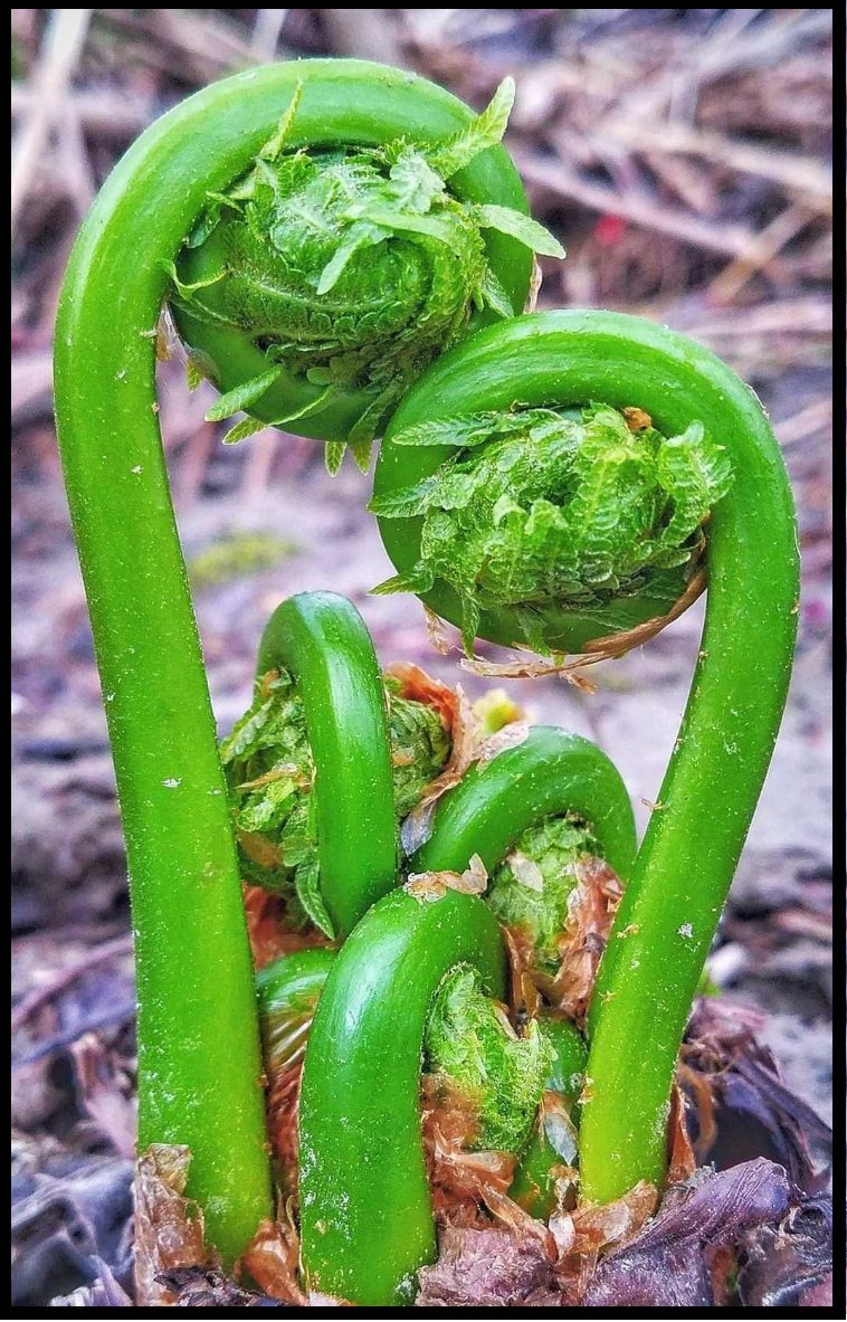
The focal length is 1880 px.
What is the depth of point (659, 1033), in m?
0.178
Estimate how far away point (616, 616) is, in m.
0.173
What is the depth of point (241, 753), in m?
0.191
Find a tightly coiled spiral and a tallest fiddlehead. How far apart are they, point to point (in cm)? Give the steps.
Tightly coiled spiral: pixel (346, 267), depth ≈ 16.2 cm
Tallest fiddlehead: pixel (158, 589), depth ≈ 17.5 cm
Gap across the image ≈ 3.3 cm
Depth gap = 17.5 - 16.2 = 1.3 cm
Distance = √(gap across the image² + depth gap²) = √(3.3² + 1.3²) = 3.5 cm
